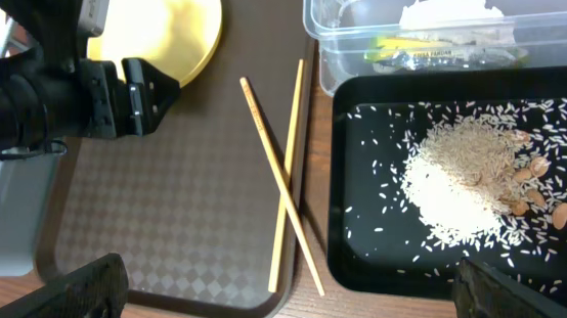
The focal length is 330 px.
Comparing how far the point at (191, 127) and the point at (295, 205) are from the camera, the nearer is the point at (295, 205).
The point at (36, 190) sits 15.0 inches from the camera.
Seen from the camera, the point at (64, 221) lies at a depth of 15.2 inches.
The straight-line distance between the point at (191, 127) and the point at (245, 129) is 2.6 inches.
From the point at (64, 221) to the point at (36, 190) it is 1.8 inches.
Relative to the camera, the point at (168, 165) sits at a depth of 14.7 inches.
